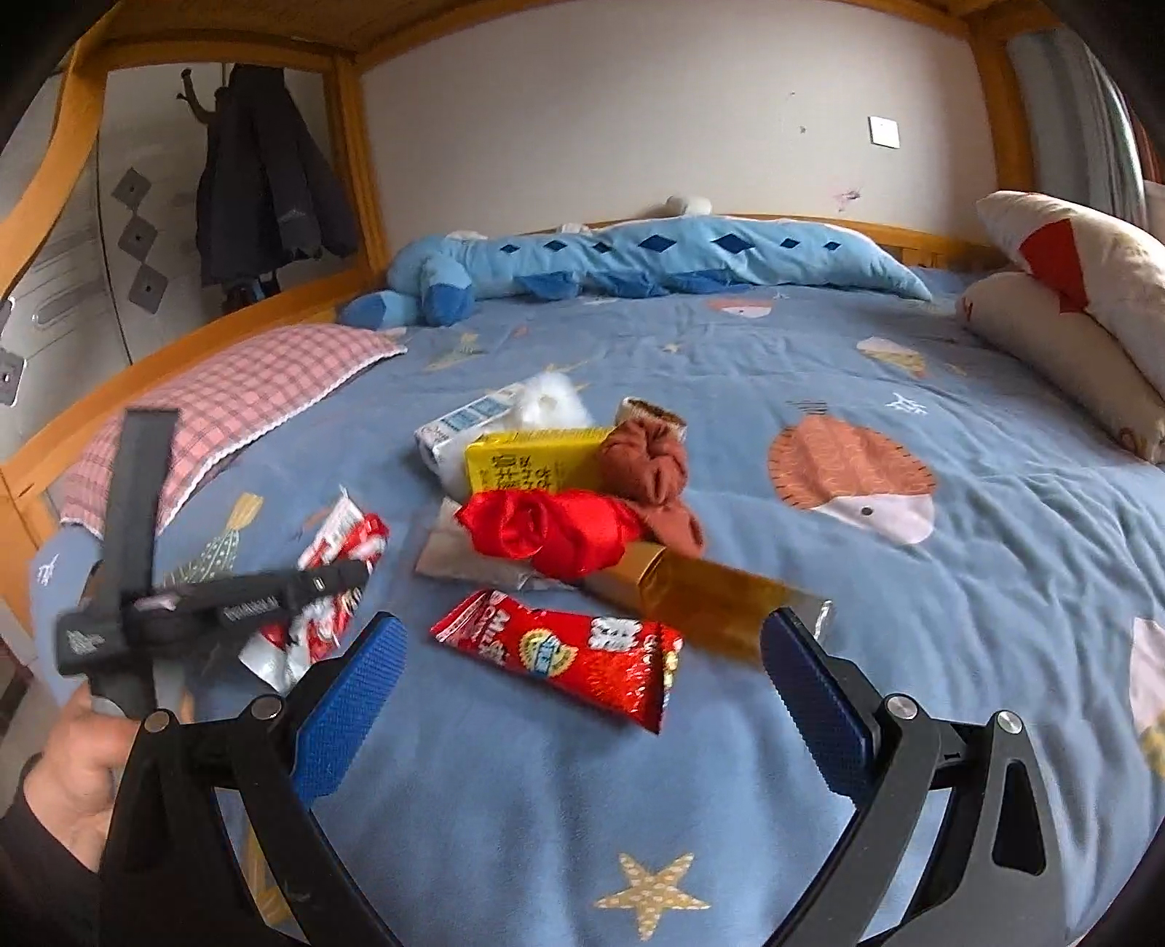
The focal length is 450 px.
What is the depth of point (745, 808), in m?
0.125
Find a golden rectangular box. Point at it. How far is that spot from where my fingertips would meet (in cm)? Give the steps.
Where the fingertips would meet: pixel (584, 613), depth ≈ 12.9 cm
Golden rectangular box: pixel (700, 594), depth ≈ 18.8 cm
Ahead = object depth - fingertip depth = 18.8 - 12.9 = 5.9 cm
Right of the fingertips ≈ 5.2 cm
Down from the fingertips ≈ 1.0 cm
Total distance = √(ahead² + right² + down²) = √(5.9² + 5.2² + 1.0²) = 7.9 cm
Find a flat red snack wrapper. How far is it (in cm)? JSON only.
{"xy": [561, 660], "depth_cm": 17.1}
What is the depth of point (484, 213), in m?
1.090
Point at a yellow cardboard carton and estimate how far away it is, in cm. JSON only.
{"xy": [524, 460], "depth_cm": 27.8}
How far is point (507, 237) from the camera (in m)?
1.028
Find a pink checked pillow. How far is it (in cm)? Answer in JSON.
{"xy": [240, 394], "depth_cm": 50.2}
